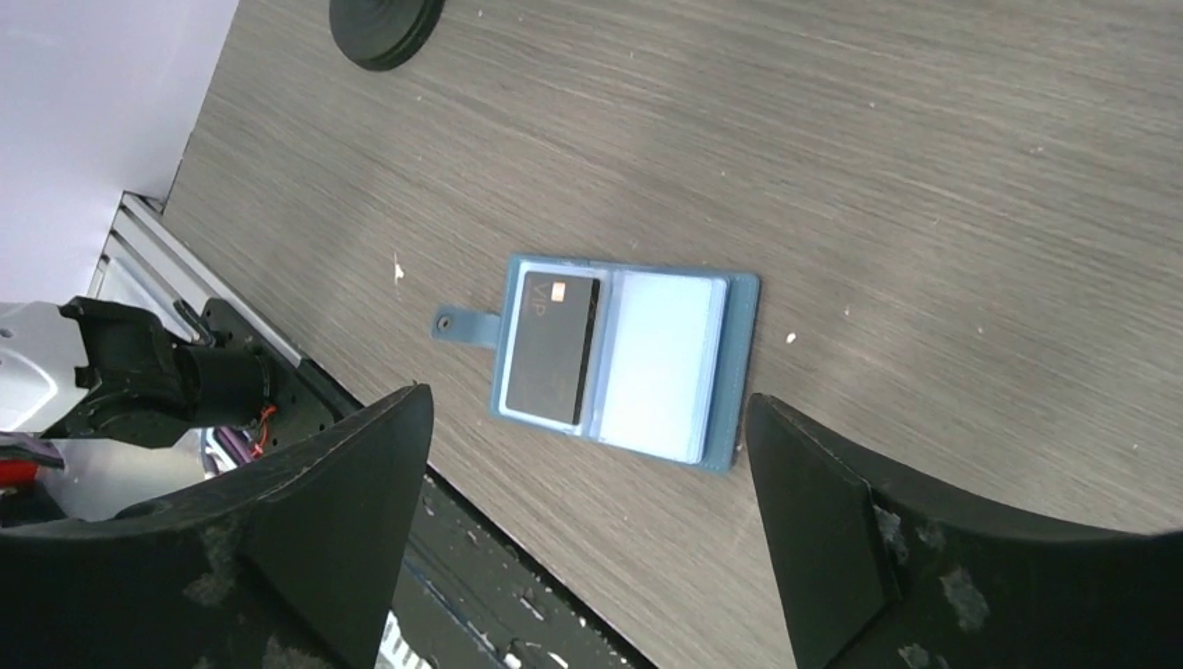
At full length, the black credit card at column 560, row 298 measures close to 84 millimeters.
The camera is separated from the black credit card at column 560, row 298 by 357 millimeters.
